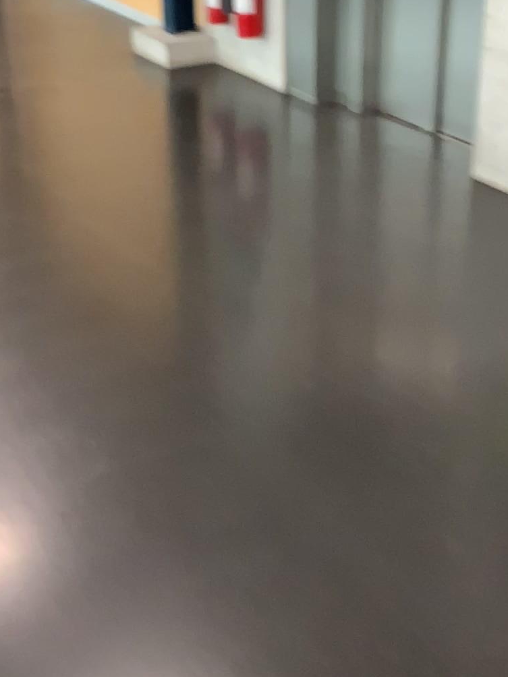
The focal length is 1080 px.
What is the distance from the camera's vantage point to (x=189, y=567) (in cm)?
231

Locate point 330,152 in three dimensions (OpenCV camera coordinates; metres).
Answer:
(0.34, -0.83, 4.77)

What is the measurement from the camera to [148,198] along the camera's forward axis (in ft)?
14.0

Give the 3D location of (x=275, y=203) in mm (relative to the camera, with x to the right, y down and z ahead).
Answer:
(82, -527, 4197)

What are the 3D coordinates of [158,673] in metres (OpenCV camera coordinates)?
(-0.17, 0.61, 2.05)

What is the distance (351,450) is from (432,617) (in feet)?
1.98

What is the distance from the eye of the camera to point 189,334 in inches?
127

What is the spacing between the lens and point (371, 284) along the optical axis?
3535mm

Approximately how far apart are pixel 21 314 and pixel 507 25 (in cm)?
212

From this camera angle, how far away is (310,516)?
2.45 metres

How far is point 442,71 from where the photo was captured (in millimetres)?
4871

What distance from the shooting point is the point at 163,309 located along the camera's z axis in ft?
11.1

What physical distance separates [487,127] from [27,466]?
98.1 inches

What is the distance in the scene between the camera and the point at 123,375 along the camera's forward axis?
3.03 m

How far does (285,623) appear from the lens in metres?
2.15
